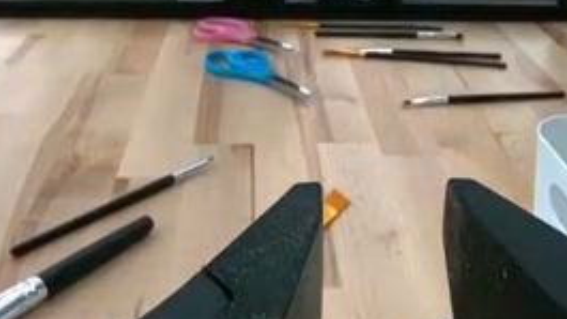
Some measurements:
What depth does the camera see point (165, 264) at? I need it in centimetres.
36.9 cm
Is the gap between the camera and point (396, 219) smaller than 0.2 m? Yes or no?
no
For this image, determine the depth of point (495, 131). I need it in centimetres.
50.3 cm
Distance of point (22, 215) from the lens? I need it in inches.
16.0 in
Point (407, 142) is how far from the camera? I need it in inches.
19.2 in
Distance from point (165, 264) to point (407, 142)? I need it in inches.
7.9 in
